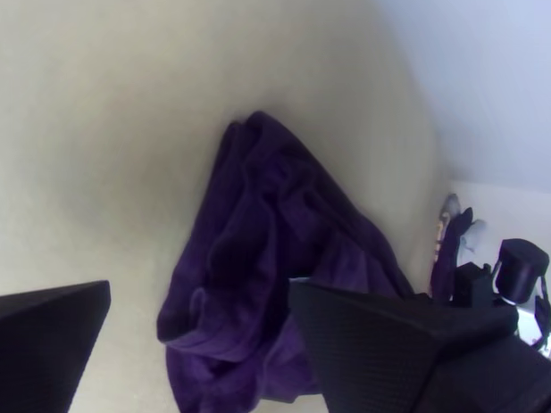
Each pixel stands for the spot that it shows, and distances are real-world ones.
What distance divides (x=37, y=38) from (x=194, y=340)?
6.03 inches

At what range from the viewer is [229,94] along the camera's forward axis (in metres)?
0.16

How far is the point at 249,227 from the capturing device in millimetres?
153

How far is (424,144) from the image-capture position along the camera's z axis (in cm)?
48.5

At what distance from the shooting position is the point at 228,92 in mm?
160

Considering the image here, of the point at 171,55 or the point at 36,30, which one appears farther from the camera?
the point at 171,55

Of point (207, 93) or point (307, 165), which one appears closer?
point (207, 93)

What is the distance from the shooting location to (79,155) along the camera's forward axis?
0.10 meters

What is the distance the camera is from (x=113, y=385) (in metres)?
0.13

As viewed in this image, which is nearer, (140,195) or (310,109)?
(140,195)

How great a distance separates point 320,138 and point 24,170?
0.20m

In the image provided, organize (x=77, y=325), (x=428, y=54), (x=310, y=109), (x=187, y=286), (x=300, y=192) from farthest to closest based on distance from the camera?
(x=428, y=54), (x=310, y=109), (x=300, y=192), (x=187, y=286), (x=77, y=325)

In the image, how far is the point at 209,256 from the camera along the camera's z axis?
0.474ft

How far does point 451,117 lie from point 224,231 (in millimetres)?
867

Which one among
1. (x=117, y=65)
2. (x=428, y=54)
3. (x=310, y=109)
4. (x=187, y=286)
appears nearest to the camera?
(x=117, y=65)

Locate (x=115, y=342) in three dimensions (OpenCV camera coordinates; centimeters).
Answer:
(-7.5, 6.8, 12.5)

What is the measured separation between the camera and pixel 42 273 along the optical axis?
97mm

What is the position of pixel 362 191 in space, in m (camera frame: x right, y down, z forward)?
(0.086, -0.015, 0.296)

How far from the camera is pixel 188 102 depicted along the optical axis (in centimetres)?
14.2

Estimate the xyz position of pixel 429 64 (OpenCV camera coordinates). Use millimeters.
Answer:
(383, -321, 605)

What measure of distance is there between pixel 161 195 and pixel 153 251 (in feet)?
0.09

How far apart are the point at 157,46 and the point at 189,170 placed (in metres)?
0.06

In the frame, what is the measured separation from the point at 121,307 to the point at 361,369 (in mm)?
111
